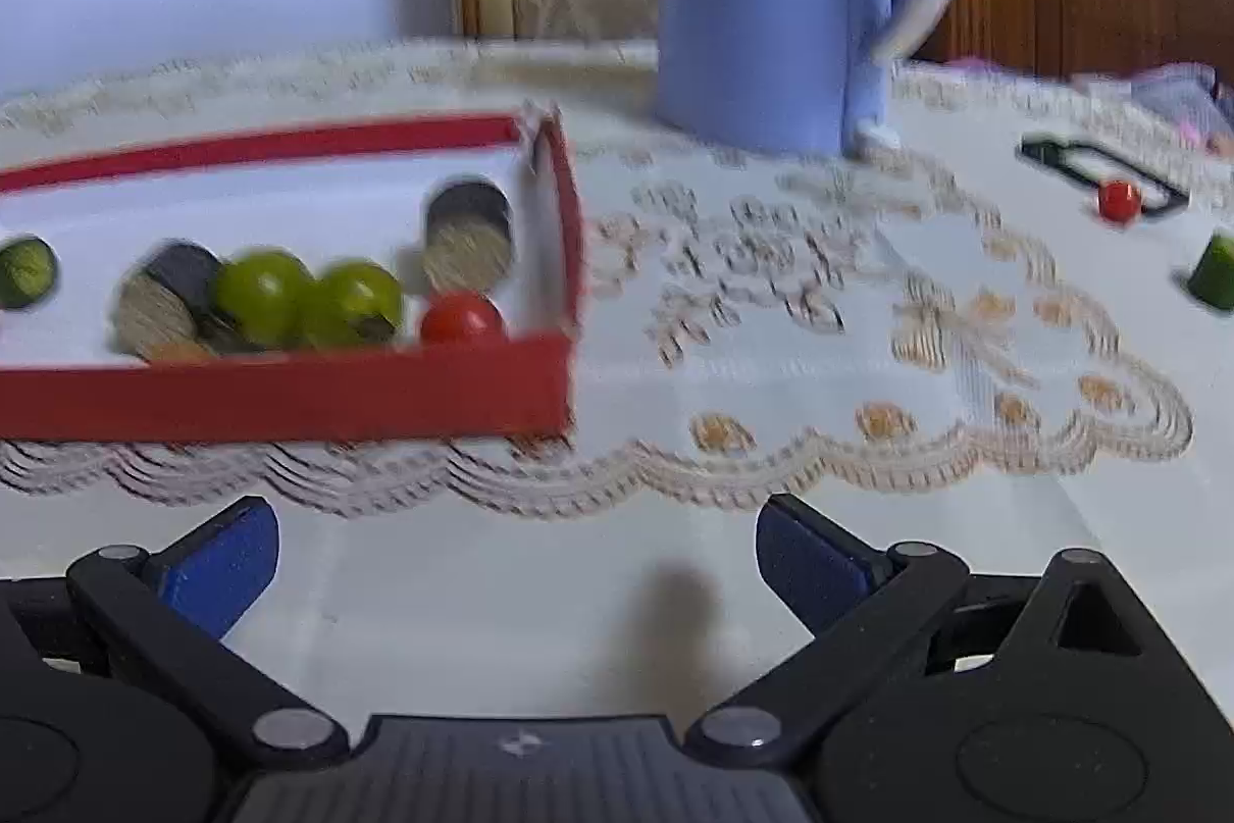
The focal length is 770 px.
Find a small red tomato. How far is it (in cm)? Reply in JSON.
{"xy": [456, 316], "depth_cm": 22.9}
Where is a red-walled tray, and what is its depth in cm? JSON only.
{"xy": [325, 192], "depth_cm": 35.9}
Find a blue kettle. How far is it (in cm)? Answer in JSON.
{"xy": [779, 31], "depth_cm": 37.3}
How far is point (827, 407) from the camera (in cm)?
21.9
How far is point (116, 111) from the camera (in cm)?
55.6
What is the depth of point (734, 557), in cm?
17.3
